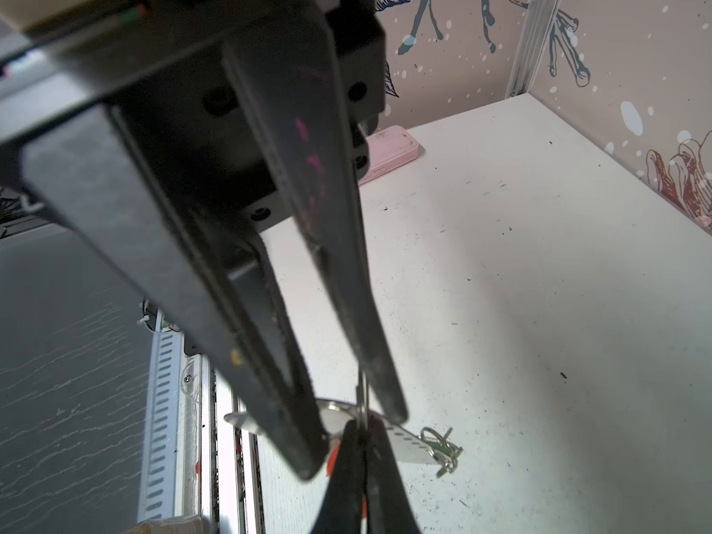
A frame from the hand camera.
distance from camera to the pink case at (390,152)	0.59 metres
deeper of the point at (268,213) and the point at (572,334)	the point at (572,334)
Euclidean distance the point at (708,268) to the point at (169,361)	0.78 metres
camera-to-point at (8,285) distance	0.56 metres
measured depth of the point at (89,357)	0.46 metres
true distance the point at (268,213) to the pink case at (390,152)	0.53 metres
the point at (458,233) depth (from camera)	0.50 metres
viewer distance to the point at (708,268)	0.41 metres
